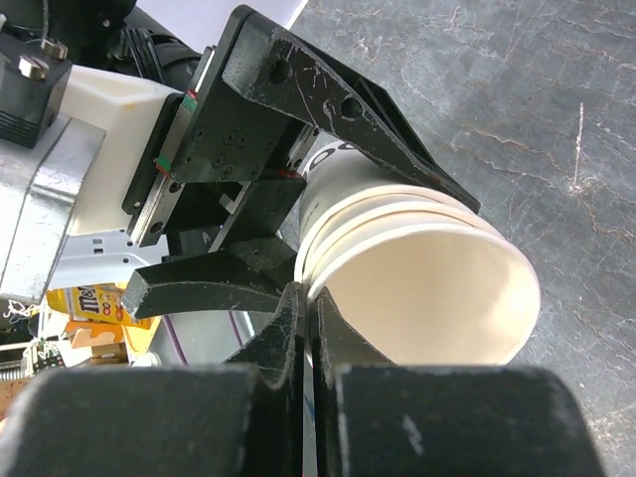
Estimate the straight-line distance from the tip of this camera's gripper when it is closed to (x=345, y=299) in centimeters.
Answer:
2.6

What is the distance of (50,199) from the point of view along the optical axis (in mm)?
87

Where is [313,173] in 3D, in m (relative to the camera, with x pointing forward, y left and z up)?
(0.213, 0.001, 0.036)

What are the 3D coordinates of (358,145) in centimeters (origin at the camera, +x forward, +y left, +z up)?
(14.7, -1.6, 3.6)

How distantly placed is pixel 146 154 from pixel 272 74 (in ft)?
0.174

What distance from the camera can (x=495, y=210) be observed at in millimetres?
329

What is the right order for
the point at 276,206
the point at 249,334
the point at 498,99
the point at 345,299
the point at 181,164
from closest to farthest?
the point at 181,164
the point at 345,299
the point at 276,206
the point at 498,99
the point at 249,334

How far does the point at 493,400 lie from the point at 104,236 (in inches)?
16.92

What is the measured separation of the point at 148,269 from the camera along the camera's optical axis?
15.4cm

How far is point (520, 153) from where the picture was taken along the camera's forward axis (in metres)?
0.316

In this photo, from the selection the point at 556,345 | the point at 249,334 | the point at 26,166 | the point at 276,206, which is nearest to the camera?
the point at 26,166

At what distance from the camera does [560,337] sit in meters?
0.290

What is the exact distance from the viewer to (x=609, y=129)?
0.899 ft

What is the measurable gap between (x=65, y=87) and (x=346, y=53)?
41.3 cm

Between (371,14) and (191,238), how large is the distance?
36.4cm

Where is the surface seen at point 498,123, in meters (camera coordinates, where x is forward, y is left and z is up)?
(0.330, -0.155, 0.099)

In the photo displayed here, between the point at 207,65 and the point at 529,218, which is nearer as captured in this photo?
the point at 207,65

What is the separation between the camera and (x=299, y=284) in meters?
0.144

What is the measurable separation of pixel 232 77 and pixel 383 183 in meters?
0.070

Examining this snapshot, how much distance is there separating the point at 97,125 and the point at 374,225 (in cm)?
9.2

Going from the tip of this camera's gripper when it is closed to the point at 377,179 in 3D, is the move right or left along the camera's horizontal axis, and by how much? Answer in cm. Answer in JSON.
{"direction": "right", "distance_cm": 2.7}

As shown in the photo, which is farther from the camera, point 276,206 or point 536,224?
point 536,224

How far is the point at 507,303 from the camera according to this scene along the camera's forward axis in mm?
155

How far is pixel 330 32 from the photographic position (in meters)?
0.475

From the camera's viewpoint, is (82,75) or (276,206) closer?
(82,75)

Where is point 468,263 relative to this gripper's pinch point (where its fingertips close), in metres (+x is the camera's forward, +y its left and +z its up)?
(0.013, -0.066, 0.011)

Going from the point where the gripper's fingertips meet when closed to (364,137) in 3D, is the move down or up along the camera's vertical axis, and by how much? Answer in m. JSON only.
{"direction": "up", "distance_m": 0.059}
